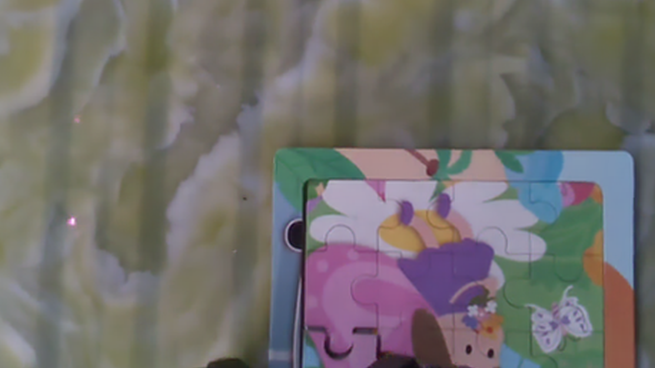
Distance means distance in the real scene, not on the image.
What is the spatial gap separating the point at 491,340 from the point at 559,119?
0.313 ft

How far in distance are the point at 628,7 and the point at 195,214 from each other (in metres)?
0.201

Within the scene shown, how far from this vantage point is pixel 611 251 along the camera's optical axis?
264 millimetres

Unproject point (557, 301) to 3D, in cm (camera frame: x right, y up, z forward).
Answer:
(9.2, -4.7, 26.2)

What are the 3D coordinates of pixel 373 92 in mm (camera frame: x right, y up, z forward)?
(20, 39, 272)

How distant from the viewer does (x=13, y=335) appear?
266 mm

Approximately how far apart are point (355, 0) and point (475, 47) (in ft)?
0.178

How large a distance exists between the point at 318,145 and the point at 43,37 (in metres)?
0.124

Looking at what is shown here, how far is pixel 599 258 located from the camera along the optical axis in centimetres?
26.3

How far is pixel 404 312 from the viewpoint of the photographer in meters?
0.261

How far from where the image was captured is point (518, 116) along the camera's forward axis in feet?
0.890

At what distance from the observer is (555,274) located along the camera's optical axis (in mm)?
262

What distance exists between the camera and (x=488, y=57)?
0.894 feet

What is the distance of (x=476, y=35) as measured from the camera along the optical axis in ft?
0.895
